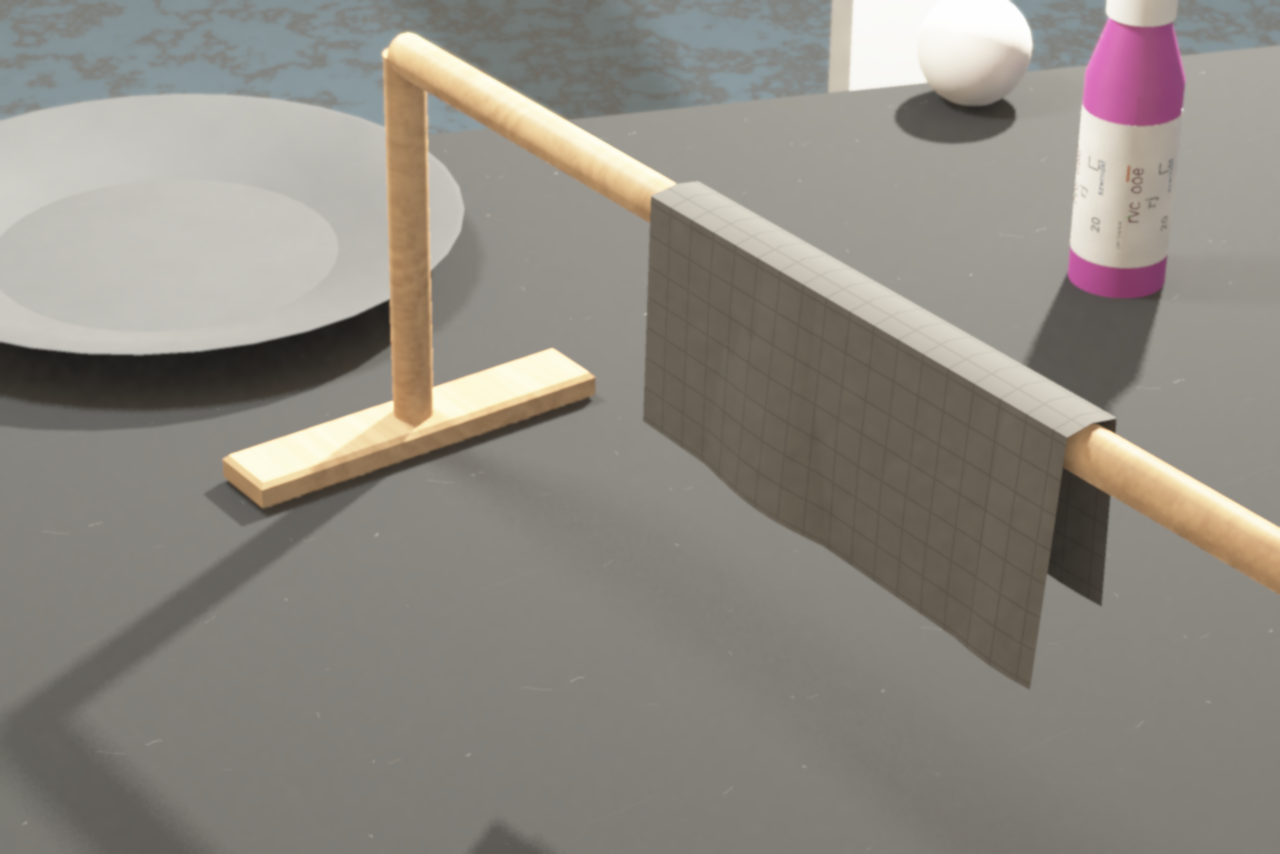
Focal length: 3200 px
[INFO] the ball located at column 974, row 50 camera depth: 1.57m
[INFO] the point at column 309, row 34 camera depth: 3.88m
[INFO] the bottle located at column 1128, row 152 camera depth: 1.38m
